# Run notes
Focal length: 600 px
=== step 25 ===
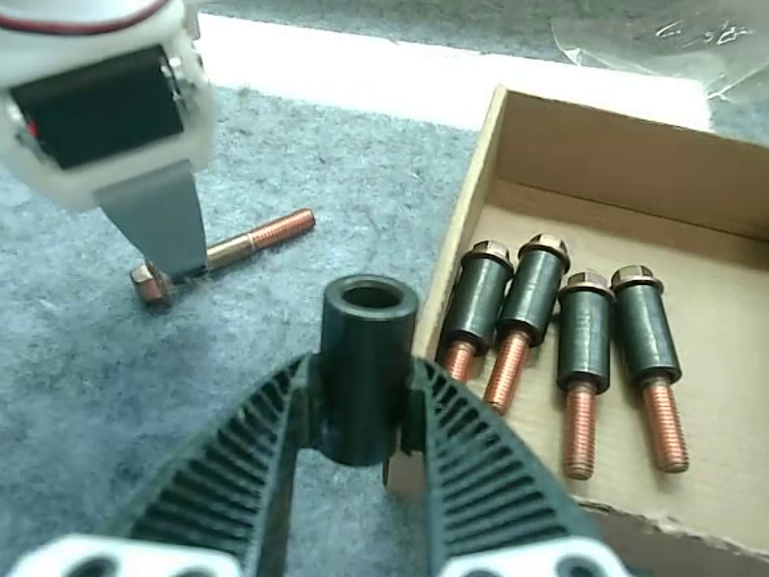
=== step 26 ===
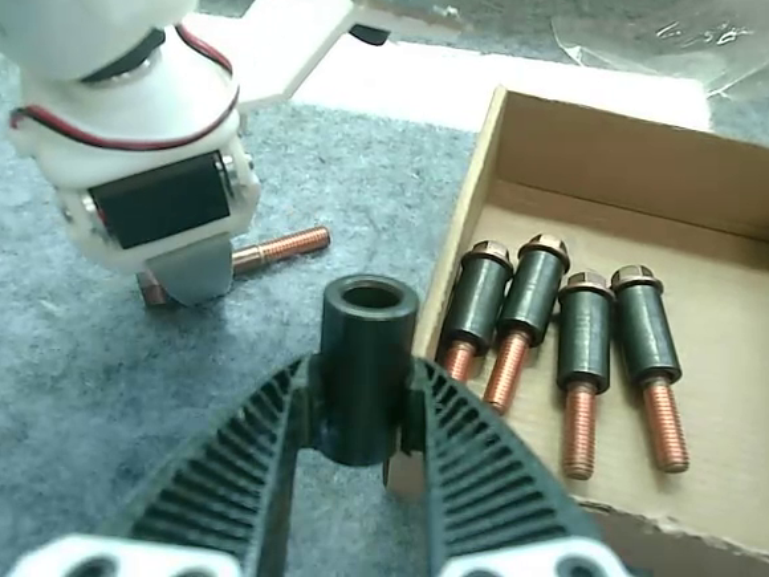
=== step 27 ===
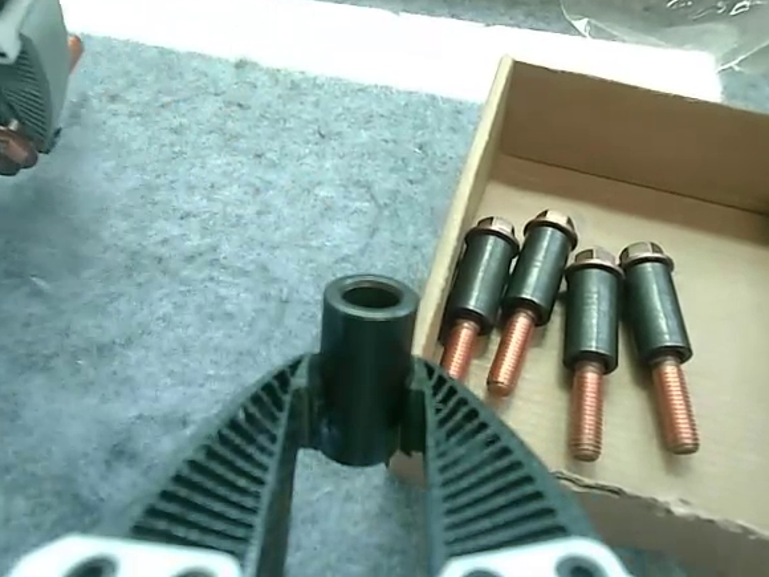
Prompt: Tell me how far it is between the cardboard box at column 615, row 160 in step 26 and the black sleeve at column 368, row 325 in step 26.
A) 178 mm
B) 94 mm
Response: A)

